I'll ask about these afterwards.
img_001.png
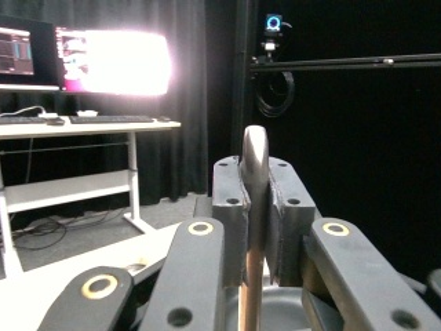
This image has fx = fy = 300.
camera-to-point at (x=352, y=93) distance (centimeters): 120
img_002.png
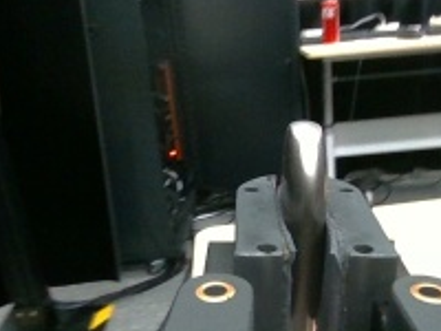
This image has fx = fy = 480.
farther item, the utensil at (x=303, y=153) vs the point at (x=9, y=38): point at (x=9, y=38)
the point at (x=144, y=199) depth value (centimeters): 163
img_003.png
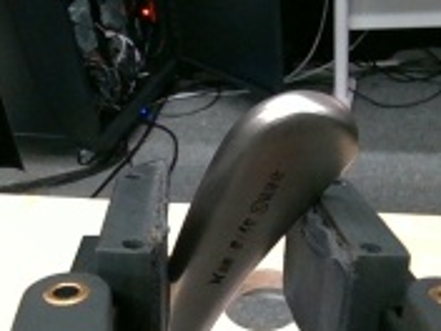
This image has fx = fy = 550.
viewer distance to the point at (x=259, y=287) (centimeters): 33
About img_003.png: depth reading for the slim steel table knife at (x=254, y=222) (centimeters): 9
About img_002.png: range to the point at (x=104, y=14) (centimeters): 144
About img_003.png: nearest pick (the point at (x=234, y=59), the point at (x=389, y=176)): point at (x=389, y=176)
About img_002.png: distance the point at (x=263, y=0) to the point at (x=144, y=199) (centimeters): 81
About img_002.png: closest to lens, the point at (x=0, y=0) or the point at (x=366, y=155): point at (x=0, y=0)
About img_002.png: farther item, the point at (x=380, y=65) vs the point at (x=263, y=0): point at (x=380, y=65)
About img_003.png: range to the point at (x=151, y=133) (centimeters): 178
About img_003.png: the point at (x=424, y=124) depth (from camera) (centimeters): 163
